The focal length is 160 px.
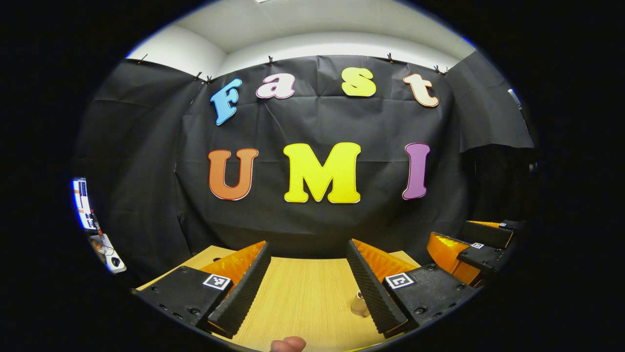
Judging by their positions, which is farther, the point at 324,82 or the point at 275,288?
the point at 324,82

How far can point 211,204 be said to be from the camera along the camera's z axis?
557 millimetres

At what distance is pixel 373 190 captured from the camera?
0.518m

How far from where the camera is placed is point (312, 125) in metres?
0.520

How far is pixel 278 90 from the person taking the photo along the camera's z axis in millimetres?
524

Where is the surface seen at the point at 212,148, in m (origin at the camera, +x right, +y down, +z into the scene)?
(-0.417, -0.147, 0.559)

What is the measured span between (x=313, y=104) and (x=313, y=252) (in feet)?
2.075

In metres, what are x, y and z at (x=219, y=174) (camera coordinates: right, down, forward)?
(-0.368, -0.019, 0.553)

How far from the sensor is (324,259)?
1.720ft

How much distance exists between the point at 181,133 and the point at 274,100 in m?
0.535

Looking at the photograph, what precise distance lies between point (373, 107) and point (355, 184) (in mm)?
334

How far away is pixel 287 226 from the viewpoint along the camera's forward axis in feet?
1.776

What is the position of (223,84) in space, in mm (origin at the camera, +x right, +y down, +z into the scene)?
(-443, -543, 559)

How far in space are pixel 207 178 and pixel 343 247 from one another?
0.640m

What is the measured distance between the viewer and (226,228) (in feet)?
1.818

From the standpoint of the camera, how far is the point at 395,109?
49.0 centimetres

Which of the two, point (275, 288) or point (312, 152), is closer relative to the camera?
point (275, 288)

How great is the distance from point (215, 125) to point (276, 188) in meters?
0.429

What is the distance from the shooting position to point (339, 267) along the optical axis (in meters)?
0.463

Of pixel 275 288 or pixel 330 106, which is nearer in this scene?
pixel 275 288

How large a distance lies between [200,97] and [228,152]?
1.496 ft
